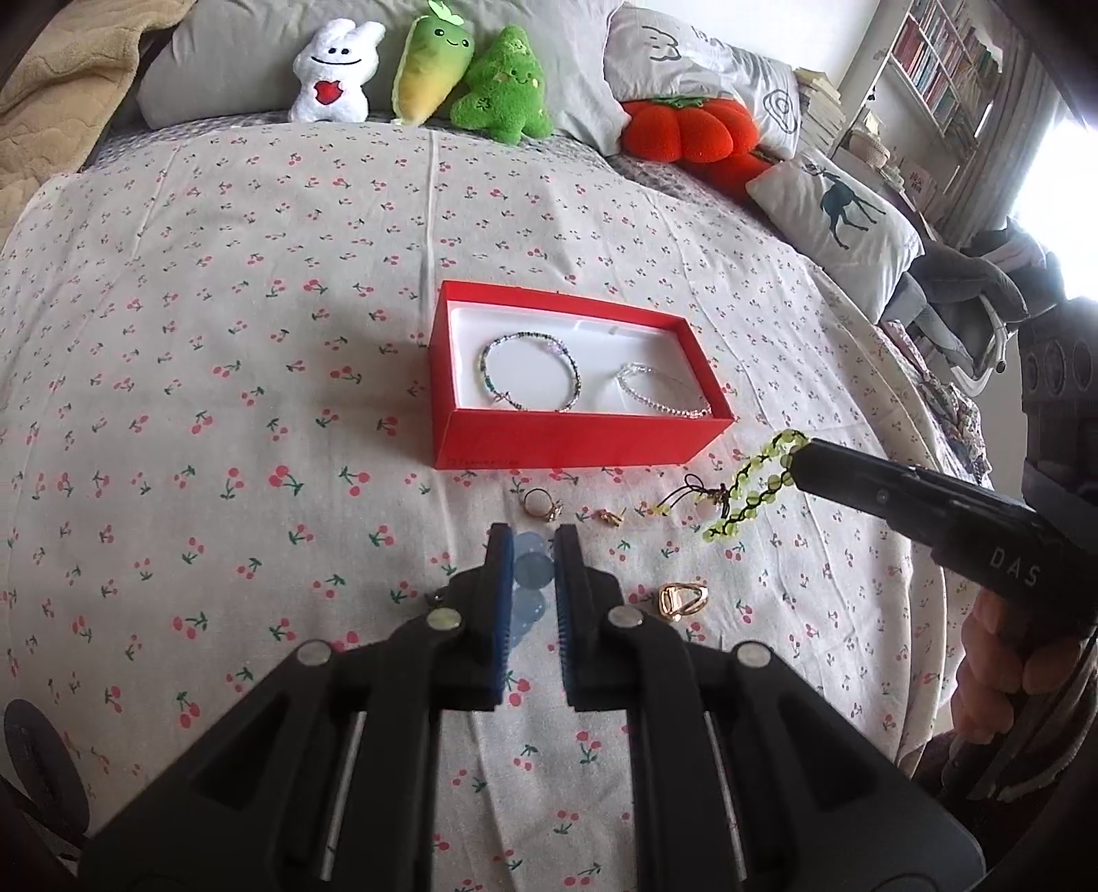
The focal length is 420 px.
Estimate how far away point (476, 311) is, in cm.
24.2
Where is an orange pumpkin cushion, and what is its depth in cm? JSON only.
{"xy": [694, 138], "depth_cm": 64.1}
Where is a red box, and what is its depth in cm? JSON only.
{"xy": [584, 440], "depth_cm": 22.7}
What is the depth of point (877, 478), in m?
0.108
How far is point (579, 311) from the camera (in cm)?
26.6
